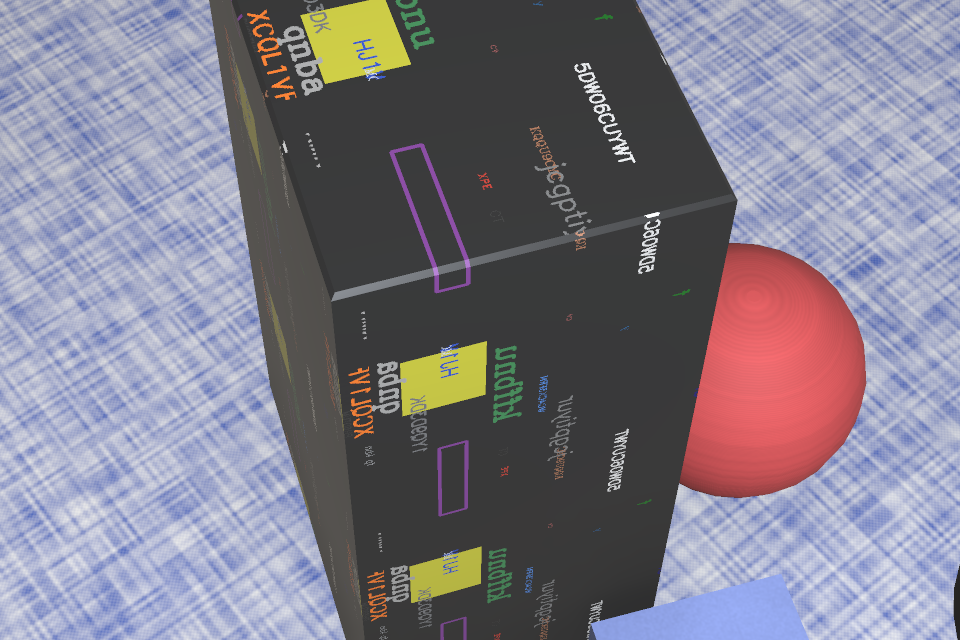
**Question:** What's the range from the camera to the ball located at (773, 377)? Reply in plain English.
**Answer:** Depth: 37 centimeters.

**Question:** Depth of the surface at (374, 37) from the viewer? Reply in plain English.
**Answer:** About 28 centimeters.

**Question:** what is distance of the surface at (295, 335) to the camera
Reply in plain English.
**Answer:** Maybe 32 centimeters.

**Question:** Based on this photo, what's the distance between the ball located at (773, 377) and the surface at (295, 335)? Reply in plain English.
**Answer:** Straight line: 11 centimeters.

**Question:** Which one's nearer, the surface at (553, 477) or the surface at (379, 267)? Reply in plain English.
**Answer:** The nearer one is the surface at (379, 267).

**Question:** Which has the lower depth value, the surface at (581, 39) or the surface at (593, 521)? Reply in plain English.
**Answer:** Closer: the surface at (581, 39)

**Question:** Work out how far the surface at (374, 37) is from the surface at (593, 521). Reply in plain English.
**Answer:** Straight line: 10 centimeters.

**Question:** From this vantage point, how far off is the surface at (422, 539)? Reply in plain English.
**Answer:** Looks like 31 centimeters.

